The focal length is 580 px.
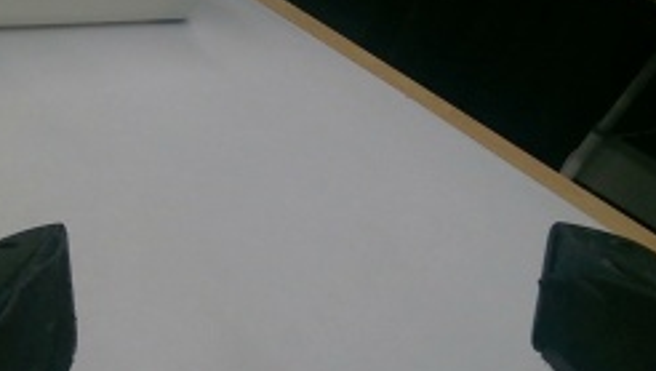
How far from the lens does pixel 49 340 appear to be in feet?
0.251

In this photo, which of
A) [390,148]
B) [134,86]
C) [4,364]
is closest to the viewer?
[4,364]

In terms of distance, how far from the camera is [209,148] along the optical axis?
12.59 inches

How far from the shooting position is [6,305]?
0.066 m

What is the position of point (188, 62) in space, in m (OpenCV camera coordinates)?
(-0.097, -0.084, 0.394)

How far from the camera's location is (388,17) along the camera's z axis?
1.581 m

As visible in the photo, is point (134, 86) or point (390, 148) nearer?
point (134, 86)

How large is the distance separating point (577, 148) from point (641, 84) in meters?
0.323

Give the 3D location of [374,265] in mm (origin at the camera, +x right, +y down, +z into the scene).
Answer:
(22, 40, 292)

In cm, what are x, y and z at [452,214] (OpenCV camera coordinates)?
(7.3, 1.8, 36.4)

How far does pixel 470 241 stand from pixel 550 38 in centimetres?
165.6

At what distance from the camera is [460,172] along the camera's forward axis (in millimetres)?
417

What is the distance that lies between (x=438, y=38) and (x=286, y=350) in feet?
5.162

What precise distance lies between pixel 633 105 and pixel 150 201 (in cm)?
159.8

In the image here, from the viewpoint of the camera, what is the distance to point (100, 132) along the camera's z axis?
29.2cm

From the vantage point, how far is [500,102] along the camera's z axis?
200.6 centimetres

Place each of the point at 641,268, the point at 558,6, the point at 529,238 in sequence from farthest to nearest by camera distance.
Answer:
1. the point at 558,6
2. the point at 529,238
3. the point at 641,268

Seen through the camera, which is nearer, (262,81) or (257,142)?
(257,142)

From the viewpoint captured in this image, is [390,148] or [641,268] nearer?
[641,268]

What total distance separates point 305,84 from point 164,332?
26.9 centimetres

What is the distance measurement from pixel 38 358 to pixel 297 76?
387 millimetres

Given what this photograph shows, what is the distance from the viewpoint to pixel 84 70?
0.334m

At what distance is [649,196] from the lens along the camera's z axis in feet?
5.380
